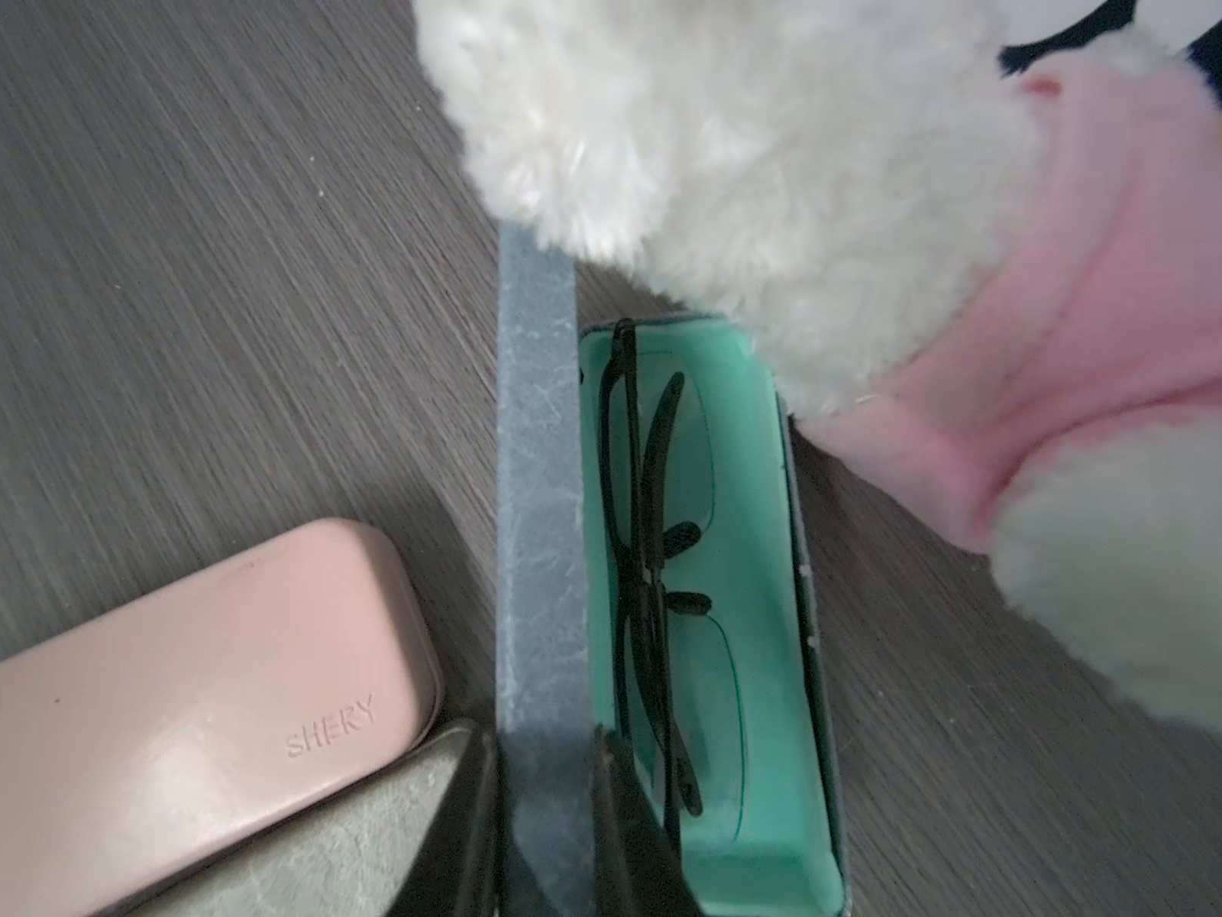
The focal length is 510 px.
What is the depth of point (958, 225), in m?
0.085
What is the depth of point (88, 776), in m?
0.136
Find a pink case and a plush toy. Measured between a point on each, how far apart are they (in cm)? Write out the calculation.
Pink case: pixel (40, 791), depth ≈ 13.5 cm
Plush toy: pixel (1007, 265), depth ≈ 8.7 cm
Gap in the image plane ≈ 24.1 cm
Depth gap = 13.5 - 8.7 = 4.8 cm
Total distance = sqrt(gap in the image plane^2 + depth gap^2) = sqrt(24.1^2 + 4.8^2) = 24.6 cm
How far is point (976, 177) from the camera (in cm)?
8.4
